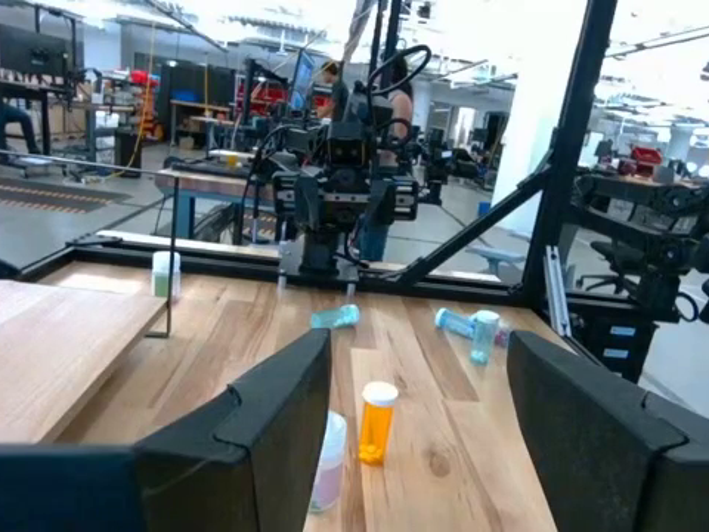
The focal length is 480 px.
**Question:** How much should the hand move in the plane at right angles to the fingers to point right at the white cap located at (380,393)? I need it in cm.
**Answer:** Left 1.5 cm, then down 15.8 cm

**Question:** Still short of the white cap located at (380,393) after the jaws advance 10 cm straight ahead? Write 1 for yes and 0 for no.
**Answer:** 1

